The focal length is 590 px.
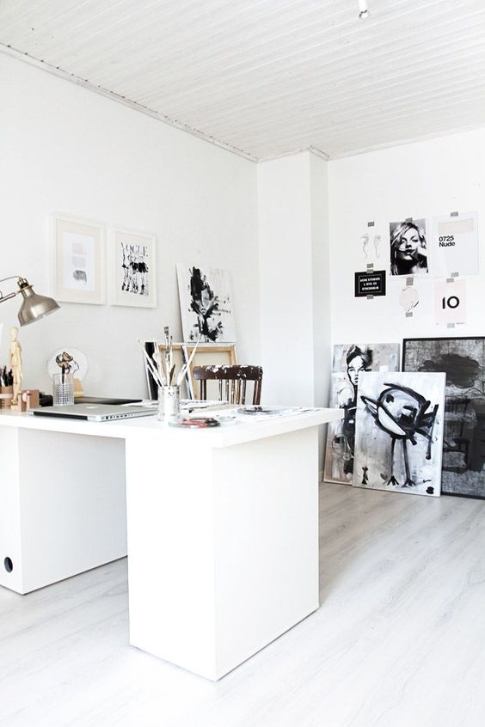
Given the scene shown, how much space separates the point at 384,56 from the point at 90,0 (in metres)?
1.52

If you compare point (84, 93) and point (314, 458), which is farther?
point (84, 93)

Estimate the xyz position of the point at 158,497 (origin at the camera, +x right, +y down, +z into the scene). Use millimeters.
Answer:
(-279, 447, 1955)

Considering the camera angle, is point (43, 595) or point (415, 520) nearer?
point (43, 595)

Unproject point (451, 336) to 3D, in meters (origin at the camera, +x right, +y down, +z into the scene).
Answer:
(1.50, -0.20, 4.24)

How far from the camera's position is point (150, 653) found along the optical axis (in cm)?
200

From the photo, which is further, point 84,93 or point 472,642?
point 84,93

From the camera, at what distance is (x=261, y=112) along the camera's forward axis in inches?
151

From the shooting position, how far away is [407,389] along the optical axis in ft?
13.9

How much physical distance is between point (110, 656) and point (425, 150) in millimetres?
3876

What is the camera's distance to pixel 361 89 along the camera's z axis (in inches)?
139

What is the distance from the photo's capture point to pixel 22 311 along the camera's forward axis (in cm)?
251

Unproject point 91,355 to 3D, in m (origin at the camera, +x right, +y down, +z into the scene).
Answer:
(-0.85, -0.05, 3.31)

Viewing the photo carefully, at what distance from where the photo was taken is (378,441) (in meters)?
4.28

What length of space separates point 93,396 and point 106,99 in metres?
1.74

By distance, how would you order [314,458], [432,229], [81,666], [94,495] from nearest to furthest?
[81,666], [314,458], [94,495], [432,229]

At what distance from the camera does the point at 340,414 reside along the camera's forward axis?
2.26 meters

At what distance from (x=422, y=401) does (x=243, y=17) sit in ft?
8.80

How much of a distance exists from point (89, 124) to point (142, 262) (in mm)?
832

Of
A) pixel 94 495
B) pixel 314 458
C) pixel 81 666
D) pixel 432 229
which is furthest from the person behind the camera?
pixel 432 229

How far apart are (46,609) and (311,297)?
115 inches

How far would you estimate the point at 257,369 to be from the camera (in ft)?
10.7

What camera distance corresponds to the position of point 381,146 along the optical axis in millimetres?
4453
